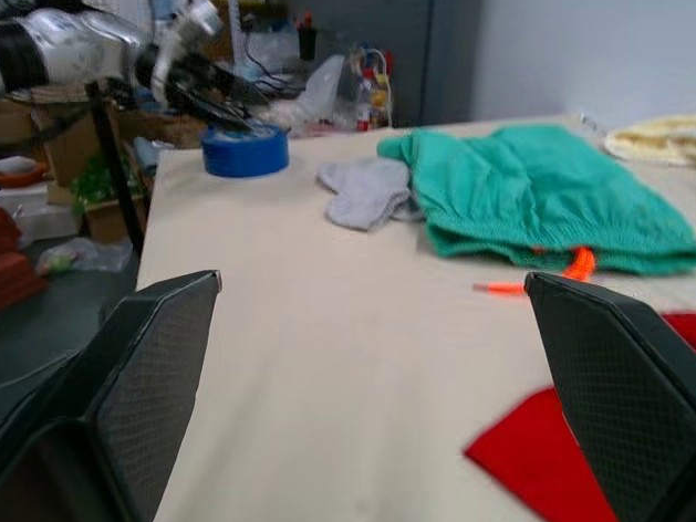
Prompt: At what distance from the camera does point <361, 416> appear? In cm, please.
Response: 23.2 centimeters

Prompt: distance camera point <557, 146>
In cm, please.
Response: 49.8 centimeters

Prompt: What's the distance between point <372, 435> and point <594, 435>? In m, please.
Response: 0.161 meters

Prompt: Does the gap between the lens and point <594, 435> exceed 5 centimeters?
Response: yes

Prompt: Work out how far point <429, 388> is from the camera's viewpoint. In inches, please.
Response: 9.7 inches

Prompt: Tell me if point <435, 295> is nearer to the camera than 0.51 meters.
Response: yes

